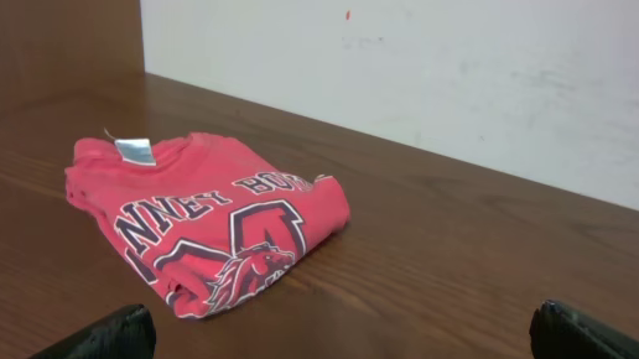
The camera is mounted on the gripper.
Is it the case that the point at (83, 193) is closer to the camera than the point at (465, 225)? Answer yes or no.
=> Yes
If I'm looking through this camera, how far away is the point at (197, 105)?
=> About 66.8 centimeters
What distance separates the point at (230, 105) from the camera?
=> About 68.2 centimeters
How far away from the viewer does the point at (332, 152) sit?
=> About 58.5 centimeters
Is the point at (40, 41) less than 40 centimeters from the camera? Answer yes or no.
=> No
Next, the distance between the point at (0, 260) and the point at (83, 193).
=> About 7.9 centimeters
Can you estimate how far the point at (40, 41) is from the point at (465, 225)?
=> About 61.8 centimeters
